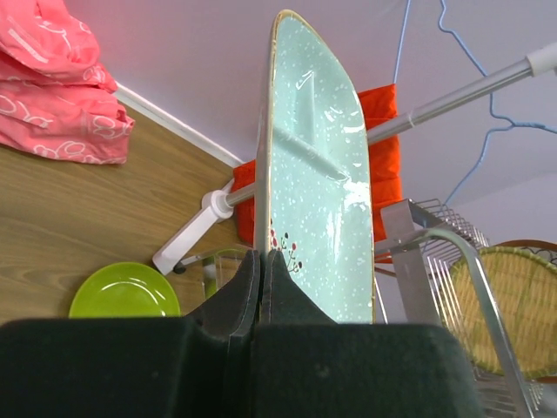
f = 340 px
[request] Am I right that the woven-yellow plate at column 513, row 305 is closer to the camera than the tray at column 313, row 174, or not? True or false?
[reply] False
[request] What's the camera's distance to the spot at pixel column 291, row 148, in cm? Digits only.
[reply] 20.9
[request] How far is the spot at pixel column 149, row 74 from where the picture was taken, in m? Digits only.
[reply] 0.567
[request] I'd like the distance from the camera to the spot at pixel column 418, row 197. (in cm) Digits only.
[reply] 94.1
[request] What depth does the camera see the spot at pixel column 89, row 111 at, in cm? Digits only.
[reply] 43.4
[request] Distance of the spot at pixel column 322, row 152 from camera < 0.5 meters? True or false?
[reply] True
